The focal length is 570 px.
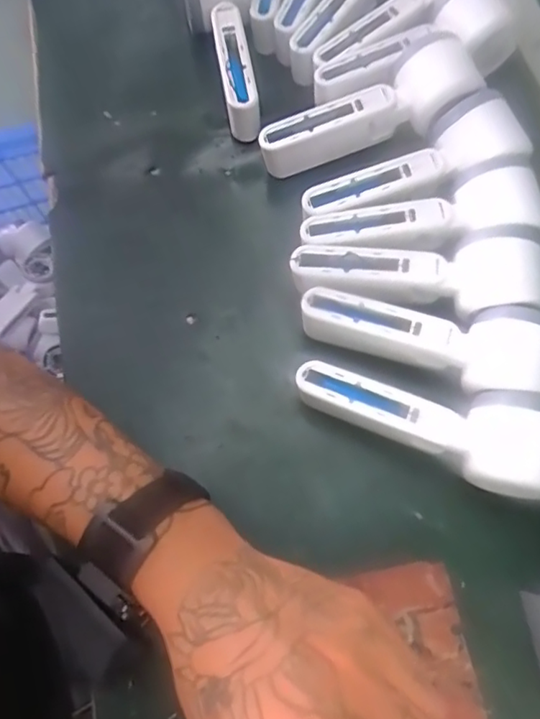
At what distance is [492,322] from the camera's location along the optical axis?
352 mm

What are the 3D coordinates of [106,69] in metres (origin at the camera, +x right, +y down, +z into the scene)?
(-0.128, -0.228, 0.449)

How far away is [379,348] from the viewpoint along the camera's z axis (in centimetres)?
36.9

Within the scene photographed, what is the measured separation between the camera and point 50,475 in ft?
0.983

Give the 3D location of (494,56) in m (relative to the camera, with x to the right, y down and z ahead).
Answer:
(0.172, -0.233, 0.427)

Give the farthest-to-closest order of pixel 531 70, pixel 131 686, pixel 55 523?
pixel 531 70
pixel 131 686
pixel 55 523

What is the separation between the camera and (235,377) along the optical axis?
39.5 cm

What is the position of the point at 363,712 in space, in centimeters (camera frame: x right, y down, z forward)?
(3.8, 14.3, 23.3)

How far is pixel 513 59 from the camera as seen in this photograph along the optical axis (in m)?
0.427

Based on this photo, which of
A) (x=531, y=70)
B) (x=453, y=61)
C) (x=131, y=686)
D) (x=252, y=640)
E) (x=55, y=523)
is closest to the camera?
(x=252, y=640)

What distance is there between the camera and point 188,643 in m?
0.262

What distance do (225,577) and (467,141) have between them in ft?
1.048

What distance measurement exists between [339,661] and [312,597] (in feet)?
0.106

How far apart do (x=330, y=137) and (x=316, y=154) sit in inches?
0.68

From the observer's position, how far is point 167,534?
28.2cm

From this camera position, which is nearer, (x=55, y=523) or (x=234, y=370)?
(x=55, y=523)

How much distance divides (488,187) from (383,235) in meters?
0.075

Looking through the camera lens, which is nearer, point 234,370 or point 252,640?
point 252,640

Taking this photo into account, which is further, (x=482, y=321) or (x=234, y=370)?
(x=234, y=370)

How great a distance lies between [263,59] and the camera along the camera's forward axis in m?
0.460

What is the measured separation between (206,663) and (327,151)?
0.339 metres

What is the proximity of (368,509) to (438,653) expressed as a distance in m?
0.091

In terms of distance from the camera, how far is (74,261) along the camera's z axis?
1.392 feet
